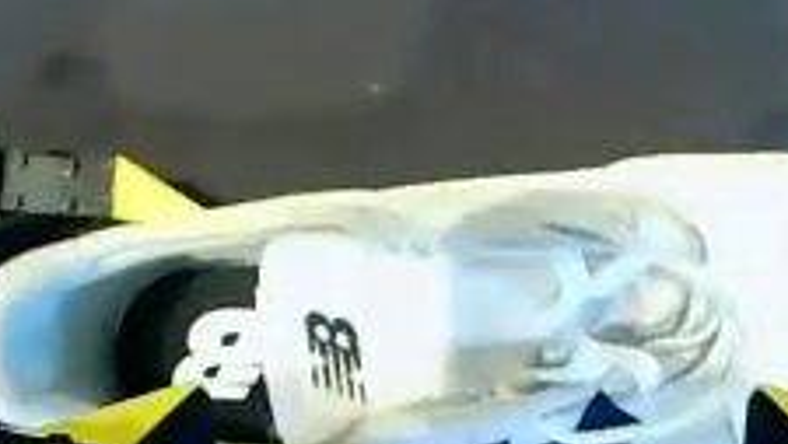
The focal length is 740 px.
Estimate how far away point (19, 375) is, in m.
0.15
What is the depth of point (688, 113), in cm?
27.0
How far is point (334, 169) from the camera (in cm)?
27.0
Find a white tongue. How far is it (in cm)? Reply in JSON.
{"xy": [369, 326], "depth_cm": 16.2}
